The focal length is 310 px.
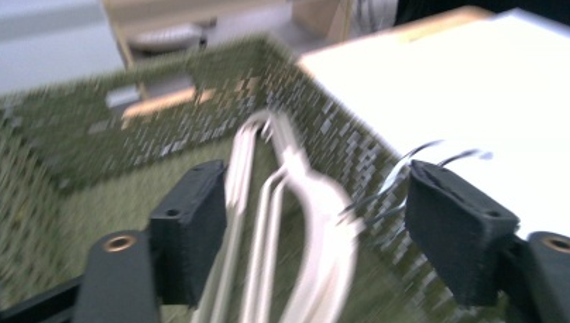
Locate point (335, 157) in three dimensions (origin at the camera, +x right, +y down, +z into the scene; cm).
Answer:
(4.5, -0.4, 27.5)

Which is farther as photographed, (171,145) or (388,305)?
(171,145)

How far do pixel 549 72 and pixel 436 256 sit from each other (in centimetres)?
57.7

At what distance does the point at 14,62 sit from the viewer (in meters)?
1.077

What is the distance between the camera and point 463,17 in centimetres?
68.7

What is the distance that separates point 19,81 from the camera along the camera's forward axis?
3.649 feet

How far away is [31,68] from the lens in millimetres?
1111

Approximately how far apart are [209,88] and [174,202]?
0.282m

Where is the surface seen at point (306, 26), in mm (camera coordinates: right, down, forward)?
(146, -910, 2060)

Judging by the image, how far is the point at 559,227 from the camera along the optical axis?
0.959 feet

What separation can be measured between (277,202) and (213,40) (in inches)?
73.57

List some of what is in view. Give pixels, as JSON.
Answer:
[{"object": "hangers", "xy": [316, 206]}]

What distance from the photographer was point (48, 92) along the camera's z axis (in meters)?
0.263

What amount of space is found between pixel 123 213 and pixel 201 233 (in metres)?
0.274

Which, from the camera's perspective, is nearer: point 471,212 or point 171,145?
point 471,212

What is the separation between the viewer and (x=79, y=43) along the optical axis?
45.33 inches

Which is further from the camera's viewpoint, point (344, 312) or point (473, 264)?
point (344, 312)

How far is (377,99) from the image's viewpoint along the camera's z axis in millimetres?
445
